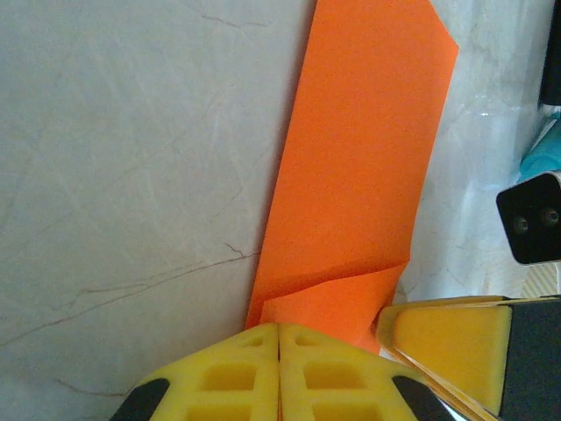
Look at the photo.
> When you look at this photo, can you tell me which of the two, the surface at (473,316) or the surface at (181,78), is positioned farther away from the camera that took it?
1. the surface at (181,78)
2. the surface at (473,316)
2.
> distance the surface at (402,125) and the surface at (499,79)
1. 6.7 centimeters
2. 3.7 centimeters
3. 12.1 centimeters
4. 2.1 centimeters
3.
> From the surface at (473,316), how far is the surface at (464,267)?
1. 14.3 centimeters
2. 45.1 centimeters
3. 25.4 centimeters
1.
